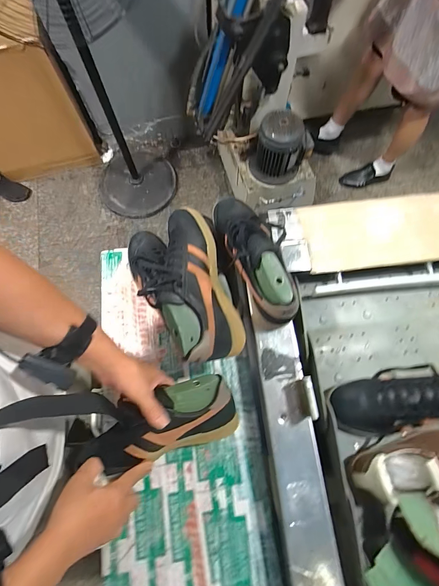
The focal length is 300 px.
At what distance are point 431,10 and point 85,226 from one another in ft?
5.126

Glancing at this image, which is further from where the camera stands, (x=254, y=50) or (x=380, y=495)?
(x=254, y=50)

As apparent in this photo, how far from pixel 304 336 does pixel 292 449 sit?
0.675 ft

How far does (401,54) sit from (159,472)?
4.918 feet

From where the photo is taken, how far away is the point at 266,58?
987 mm

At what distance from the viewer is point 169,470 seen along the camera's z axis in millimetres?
590

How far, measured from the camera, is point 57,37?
109.9cm

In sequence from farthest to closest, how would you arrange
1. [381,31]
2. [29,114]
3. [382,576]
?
1. [29,114]
2. [381,31]
3. [382,576]

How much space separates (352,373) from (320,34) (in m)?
1.084

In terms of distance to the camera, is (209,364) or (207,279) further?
(209,364)

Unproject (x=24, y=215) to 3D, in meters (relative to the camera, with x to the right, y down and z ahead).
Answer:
(-1.004, -0.398, 1.569)

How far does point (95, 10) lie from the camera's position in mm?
821

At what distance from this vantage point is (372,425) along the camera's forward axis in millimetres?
549

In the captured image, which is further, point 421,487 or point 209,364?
point 209,364

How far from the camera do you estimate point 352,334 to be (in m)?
0.654

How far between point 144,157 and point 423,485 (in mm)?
1685

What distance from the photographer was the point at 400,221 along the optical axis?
667 mm

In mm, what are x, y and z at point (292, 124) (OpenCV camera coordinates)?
(268, -617, 1115)

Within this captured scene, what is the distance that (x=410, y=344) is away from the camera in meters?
0.646

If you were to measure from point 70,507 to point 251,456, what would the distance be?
330 mm

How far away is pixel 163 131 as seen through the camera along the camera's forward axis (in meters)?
1.604

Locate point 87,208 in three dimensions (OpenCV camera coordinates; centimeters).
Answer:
(-68.2, -43.5, 156.8)

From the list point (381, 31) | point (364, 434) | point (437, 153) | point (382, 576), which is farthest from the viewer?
point (437, 153)
